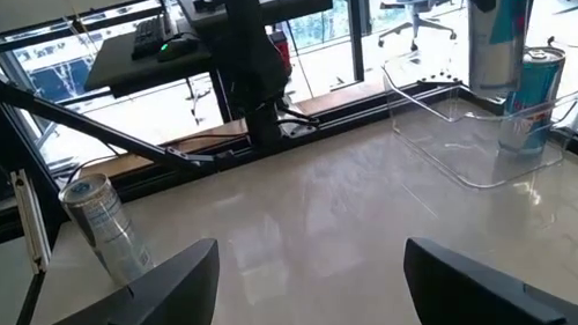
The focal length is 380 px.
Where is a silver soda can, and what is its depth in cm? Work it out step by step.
Location: (498, 24)
Opposite edges: (470, 32), (523, 41)
Size in the image = √((523 - 470)² + (41 - 32)²) = 54 px
Real size ≈ 5.5 cm
Depth = focal length × real size / size in the image = 380 × 5.5 / 54 = 38.7 cm
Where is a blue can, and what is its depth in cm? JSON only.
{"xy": [524, 131], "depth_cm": 46.4}
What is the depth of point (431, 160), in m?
0.554
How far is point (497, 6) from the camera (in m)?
0.358
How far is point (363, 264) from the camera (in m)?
0.420
